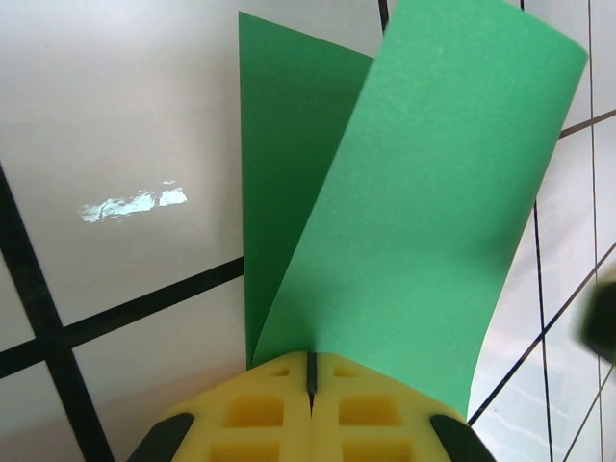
### Would you say the spot at pixel (463, 399) or the spot at pixel (160, 267) is farther from the camera?
The spot at pixel (463, 399).

### Less than 100 mm from the camera: is that where the spot at pixel (176, 235) is? Return a boolean.
True

### Tell me how far into the scene the spot at pixel (64, 442) sits, measured from the camera. Use mm.
64 mm.

### Is the spot at pixel (593, 75) or is the spot at pixel (273, 341) the farther one from the camera?
The spot at pixel (593, 75).

### What is the distance between the spot at pixel (463, 399) and the spot at pixel (160, 267), measured point to point in mm?
130 mm.

